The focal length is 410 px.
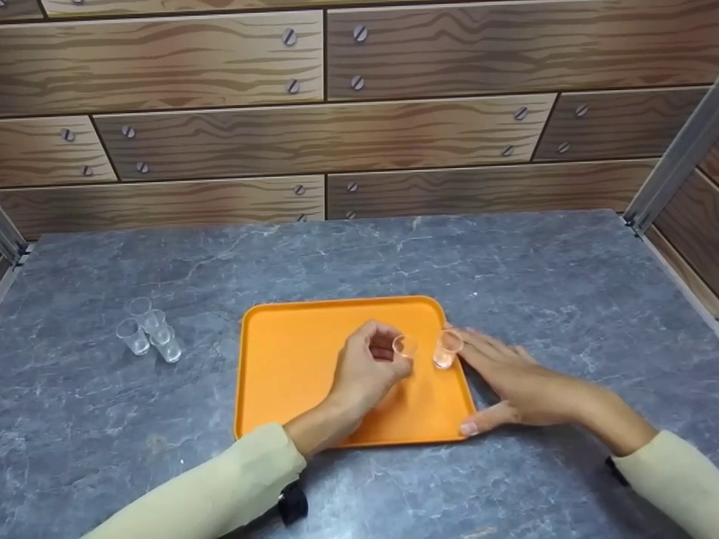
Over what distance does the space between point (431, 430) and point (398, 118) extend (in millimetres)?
450

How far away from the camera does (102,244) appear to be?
703mm

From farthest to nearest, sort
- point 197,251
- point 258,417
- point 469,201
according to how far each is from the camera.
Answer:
point 469,201 > point 197,251 > point 258,417

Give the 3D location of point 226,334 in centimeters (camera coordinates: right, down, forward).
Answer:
(-20.0, 9.8, 59.6)

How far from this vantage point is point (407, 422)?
1.735ft

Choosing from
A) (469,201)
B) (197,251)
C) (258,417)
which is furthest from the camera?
(469,201)

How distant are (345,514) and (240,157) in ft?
1.740

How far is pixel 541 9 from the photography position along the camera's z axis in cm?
55.2

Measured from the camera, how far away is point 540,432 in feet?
1.774

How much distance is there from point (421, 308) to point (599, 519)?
1.016 ft

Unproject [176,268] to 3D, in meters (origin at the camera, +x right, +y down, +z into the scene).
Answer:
(-0.318, -0.002, 0.676)

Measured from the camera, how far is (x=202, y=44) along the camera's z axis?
0.516m

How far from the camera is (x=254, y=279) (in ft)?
2.194

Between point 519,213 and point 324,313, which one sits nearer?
point 324,313

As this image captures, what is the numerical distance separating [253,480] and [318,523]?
0.394 ft

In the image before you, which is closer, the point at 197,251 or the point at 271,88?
the point at 271,88

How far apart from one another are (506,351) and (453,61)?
1.333 feet

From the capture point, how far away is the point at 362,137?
65.4 cm

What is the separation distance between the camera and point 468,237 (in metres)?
0.765

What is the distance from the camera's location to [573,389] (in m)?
0.477

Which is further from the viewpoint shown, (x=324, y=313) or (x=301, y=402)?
(x=324, y=313)

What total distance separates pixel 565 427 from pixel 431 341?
18.7 centimetres

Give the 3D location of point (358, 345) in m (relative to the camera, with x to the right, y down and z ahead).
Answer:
(-0.003, 0.092, 0.496)
